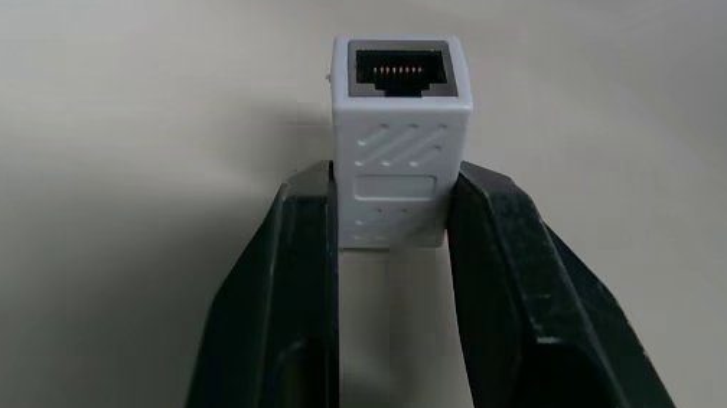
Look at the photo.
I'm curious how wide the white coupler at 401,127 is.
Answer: 1.9 cm
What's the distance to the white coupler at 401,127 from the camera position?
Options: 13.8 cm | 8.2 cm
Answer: 8.2 cm
